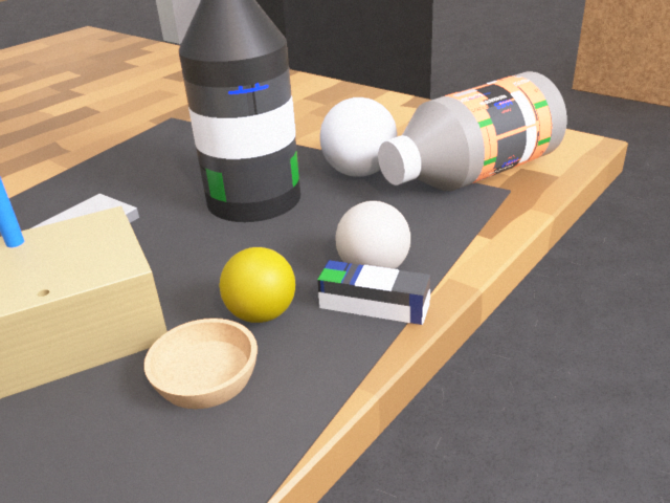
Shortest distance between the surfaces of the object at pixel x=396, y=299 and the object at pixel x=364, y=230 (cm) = 0.4
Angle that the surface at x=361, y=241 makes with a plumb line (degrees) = 27
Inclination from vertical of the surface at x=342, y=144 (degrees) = 13
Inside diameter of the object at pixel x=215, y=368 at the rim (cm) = 4.8
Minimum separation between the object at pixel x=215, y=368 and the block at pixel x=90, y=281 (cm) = 0.9
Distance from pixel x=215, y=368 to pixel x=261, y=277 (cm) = 5.0
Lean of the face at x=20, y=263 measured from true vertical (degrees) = 90
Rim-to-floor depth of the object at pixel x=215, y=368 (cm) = 1.0
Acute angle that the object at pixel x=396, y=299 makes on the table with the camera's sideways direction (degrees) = 18
